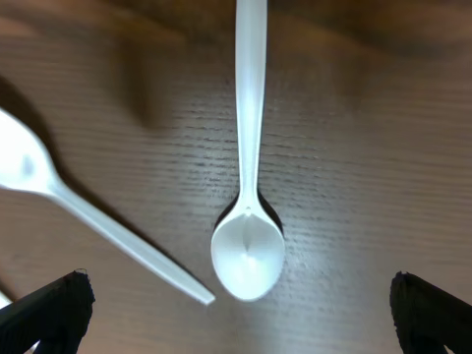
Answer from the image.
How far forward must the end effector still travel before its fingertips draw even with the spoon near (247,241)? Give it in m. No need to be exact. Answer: 0.05
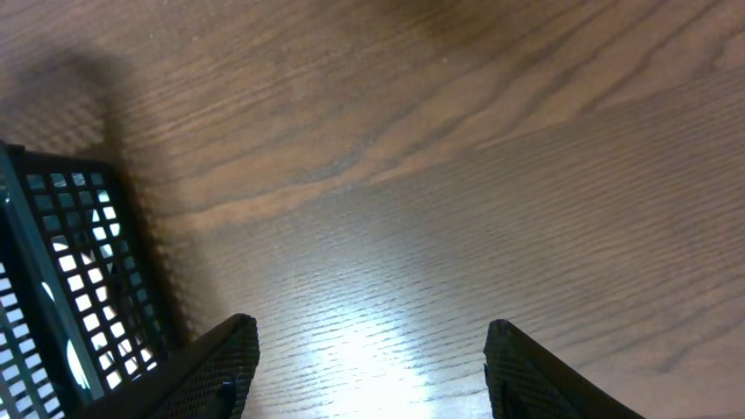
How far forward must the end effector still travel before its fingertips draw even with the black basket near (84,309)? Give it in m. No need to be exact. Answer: 0.10
